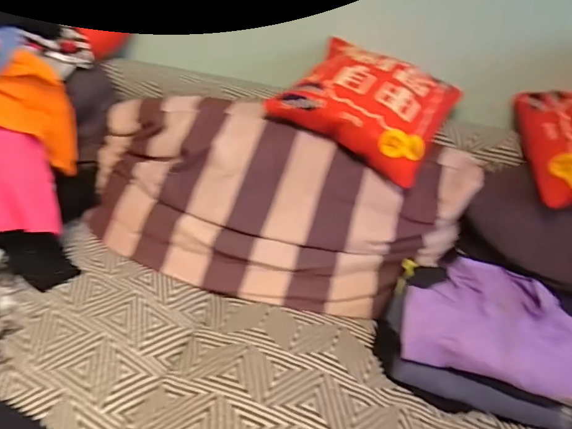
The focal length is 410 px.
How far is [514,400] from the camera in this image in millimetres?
733

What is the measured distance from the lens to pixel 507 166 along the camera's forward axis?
892 millimetres

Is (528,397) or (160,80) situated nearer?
(528,397)

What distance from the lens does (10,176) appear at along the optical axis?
31.10 inches

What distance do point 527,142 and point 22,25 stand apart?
1098mm

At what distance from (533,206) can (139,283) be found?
2.695 feet

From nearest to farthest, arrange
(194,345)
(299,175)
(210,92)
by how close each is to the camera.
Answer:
(194,345) < (299,175) < (210,92)

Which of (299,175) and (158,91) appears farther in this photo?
(158,91)

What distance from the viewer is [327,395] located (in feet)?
2.31

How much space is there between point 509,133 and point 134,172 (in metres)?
0.88

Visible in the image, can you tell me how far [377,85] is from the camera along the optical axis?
837 millimetres

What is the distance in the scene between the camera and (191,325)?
32.41 inches

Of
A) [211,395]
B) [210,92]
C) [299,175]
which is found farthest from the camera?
[210,92]

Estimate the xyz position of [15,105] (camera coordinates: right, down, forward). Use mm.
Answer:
(-540, -218, 821)

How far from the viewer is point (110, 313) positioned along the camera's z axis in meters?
0.79

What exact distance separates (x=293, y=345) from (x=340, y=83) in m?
0.53

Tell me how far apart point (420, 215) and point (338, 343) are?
1.025 feet

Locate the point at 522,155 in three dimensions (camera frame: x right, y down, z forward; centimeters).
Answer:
(49.9, -12.5, 86.9)

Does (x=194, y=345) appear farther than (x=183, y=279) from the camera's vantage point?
No

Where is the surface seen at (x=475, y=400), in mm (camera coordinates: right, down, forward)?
(358, 350, 775)

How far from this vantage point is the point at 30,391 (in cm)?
66.2

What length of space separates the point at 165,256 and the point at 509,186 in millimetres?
765

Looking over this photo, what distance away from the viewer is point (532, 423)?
0.74m
